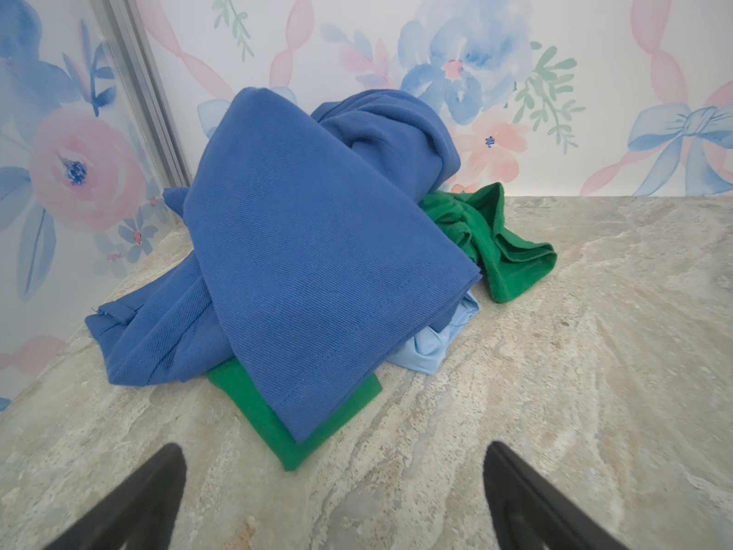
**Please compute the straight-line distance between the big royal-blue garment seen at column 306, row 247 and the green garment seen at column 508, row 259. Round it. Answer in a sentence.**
The big royal-blue garment seen at column 306, row 247 and the green garment seen at column 508, row 259 are 8 inches apart.

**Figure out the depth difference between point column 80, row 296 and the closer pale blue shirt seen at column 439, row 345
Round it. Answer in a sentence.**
Behind the pale blue shirt seen at column 439, row 345, at a greater camera distance, sits point column 80, row 296, by 3 inches.

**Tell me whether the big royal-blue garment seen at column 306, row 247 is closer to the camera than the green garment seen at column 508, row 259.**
yes

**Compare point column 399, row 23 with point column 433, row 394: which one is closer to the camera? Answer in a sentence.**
Between point column 399, row 23 and point column 433, row 394, the one that comes first in depth is point column 433, row 394.

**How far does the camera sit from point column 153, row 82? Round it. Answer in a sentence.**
Relative to the camera, point column 153, row 82 sits at a depth of 15 inches.

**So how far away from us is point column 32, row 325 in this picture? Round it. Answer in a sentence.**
The depth of point column 32, row 325 is 10 inches.

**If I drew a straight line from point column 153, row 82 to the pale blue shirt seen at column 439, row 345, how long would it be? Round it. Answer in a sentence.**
Between point column 153, row 82 and the pale blue shirt seen at column 439, row 345, the distance is 18 inches.

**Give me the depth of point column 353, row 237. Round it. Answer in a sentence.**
Point column 353, row 237 lies at roughly 8 inches from the camera.

